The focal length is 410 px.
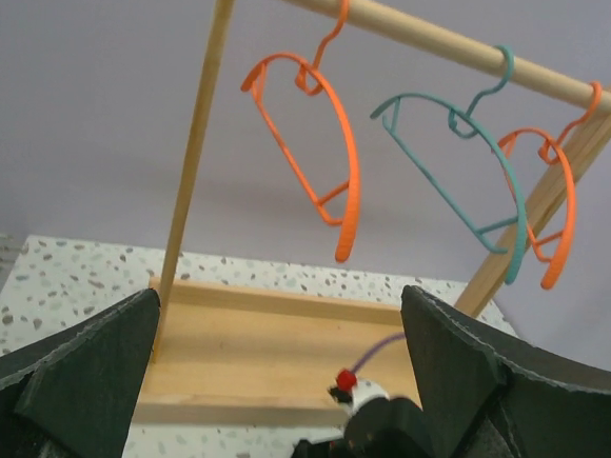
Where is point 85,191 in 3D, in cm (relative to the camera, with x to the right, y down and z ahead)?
(-39.8, -6.9, 73.7)

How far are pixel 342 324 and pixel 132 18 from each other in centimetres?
65.2

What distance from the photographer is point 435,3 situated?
25.97 inches

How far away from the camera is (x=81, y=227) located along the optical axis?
0.780m

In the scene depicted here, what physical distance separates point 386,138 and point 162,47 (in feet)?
1.401

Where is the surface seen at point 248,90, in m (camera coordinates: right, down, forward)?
(-0.093, -0.226, 0.663)

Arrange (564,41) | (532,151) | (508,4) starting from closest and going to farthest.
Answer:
(508,4) < (564,41) < (532,151)

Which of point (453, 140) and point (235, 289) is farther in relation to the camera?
point (453, 140)

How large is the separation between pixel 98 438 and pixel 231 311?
0.687 metres

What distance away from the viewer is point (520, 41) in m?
0.731

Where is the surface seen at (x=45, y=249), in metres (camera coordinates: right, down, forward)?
(-0.480, 0.037, 0.750)

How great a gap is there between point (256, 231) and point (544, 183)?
53.7 centimetres

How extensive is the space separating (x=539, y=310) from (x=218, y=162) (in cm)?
82.8

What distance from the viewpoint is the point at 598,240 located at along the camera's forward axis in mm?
881

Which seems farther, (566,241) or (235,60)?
(235,60)

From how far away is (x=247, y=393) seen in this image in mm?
654

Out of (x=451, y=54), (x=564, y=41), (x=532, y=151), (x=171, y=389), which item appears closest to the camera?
(x=451, y=54)

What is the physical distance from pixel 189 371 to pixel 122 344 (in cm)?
58.4

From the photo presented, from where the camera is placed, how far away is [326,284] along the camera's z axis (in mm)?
934

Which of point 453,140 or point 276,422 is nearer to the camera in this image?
point 276,422

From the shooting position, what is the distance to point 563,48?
0.759 metres

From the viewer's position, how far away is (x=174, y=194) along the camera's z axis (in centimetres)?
77.8

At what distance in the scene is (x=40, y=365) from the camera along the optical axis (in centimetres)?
8.1
